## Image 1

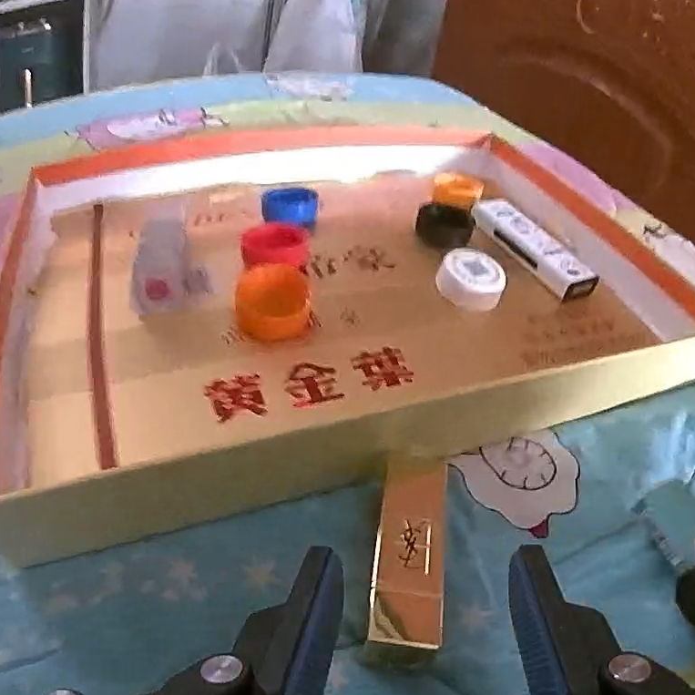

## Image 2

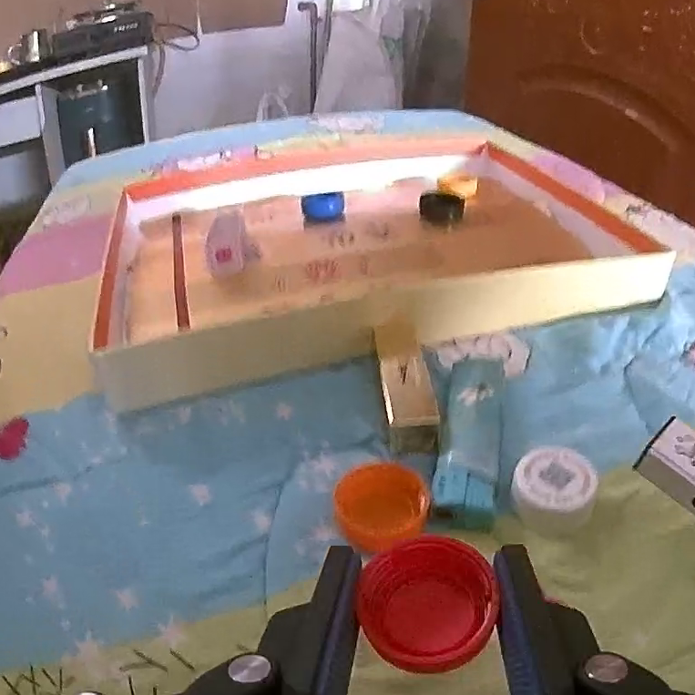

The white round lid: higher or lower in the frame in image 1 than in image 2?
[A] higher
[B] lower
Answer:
[A]
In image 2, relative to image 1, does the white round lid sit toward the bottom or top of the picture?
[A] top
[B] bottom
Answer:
[B]
